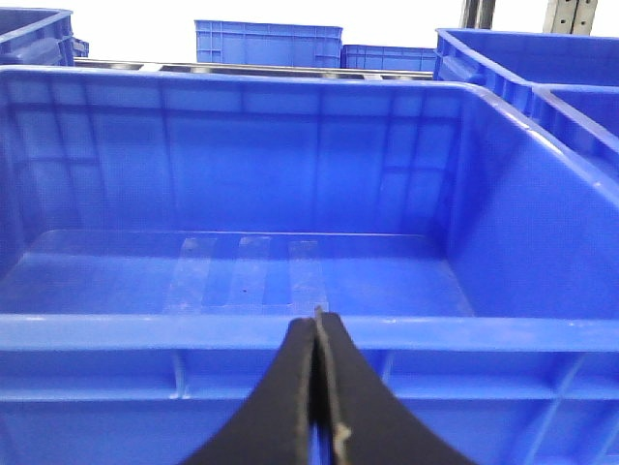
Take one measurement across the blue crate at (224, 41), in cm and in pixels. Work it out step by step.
Real size ~ 42.7 cm
Opposite edges: (196, 40), (340, 48)
Size in pixels = sqrt((340 - 196)**2 + (48 - 40)**2) = 144 px
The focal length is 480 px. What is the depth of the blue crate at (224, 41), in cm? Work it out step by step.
Distance from the camera = focal length * real size / size in pixels = 480 * 42.7 / 144 = 142.3 cm
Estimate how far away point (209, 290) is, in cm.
42.2
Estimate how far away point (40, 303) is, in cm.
39.5
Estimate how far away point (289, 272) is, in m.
0.443
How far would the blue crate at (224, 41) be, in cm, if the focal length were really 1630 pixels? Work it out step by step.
Distance from the camera = focal length * real size / size in pixels = 1630 * 42.7 / 144 = 483.3 cm
